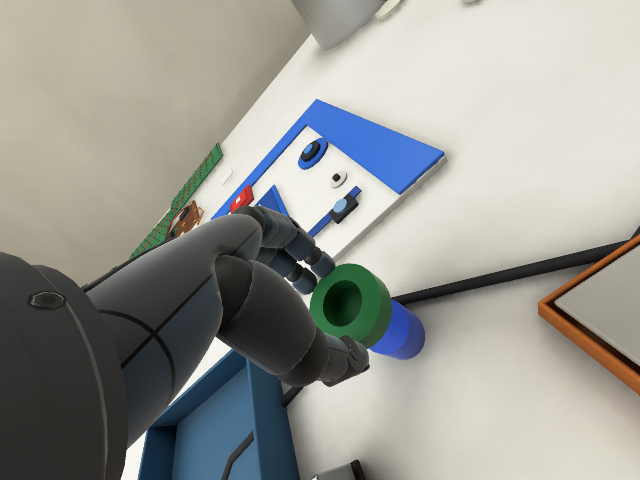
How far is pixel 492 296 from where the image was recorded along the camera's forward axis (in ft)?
0.590

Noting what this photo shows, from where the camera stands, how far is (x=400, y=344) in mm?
170

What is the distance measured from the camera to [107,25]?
3.115 feet

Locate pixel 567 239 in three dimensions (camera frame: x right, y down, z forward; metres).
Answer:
(0.181, 0.000, 0.167)

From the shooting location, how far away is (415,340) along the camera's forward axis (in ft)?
0.595

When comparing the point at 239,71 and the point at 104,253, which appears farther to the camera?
the point at 104,253

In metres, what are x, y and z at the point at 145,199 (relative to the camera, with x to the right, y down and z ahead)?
(-1.058, -0.246, 1.386)

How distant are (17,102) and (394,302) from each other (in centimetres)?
171.8

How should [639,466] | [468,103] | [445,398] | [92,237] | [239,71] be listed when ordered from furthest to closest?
[92,237]
[239,71]
[468,103]
[445,398]
[639,466]

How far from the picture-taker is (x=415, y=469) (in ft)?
0.532

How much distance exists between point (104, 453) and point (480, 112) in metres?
0.366

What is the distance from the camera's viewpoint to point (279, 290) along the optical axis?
0.247ft

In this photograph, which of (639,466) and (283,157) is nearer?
(639,466)

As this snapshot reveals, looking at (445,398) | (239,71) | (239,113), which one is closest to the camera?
(445,398)

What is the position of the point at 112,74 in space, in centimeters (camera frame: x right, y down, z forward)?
(-94.0, -75.0, 103.6)

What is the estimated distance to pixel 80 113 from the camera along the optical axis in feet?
3.529

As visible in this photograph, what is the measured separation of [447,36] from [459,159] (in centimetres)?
27.8

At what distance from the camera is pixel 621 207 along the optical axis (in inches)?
6.20

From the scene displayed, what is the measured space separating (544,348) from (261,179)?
0.562 meters

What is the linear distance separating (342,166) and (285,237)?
0.268 meters

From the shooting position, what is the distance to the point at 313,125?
508mm

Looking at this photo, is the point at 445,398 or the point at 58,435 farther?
the point at 445,398

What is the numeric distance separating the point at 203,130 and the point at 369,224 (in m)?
1.360
